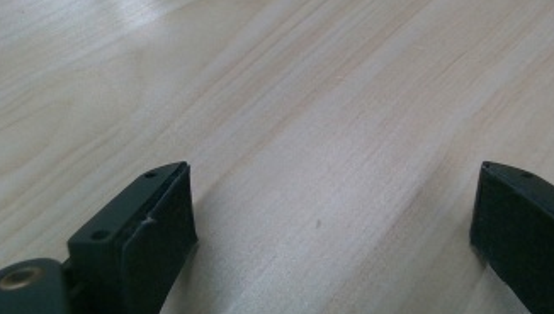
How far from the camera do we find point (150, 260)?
0.230 feet

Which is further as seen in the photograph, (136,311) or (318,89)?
(318,89)

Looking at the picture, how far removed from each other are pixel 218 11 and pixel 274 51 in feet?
0.11

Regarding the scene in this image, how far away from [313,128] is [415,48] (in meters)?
0.05

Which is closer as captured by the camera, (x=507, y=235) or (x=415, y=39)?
(x=507, y=235)

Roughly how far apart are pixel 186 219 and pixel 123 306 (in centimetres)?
2.7

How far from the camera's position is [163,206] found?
0.249 ft

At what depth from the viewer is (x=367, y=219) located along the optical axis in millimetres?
105

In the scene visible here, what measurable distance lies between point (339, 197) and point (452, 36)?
8.3 centimetres

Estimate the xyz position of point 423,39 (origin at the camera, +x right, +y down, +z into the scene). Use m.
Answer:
(0.057, -0.045, 0.139)

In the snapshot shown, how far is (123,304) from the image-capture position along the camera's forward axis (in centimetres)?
6.3

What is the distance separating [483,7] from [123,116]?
14.6 cm

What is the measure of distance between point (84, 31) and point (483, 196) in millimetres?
152

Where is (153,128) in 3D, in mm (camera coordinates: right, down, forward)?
(-41, -10, 125)

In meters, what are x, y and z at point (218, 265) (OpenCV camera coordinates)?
(-0.016, 0.030, 0.101)

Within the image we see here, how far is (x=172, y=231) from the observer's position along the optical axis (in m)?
0.08

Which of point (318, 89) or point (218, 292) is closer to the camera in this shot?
point (218, 292)

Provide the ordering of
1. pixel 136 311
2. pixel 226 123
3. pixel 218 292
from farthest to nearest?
pixel 226 123
pixel 218 292
pixel 136 311

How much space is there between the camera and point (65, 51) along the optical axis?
5.66 inches

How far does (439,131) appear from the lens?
118 mm

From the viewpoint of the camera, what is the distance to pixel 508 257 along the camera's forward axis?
2.99 inches

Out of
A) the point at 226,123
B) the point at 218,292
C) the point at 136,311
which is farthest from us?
the point at 226,123

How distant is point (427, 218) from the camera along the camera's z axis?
10.4 centimetres
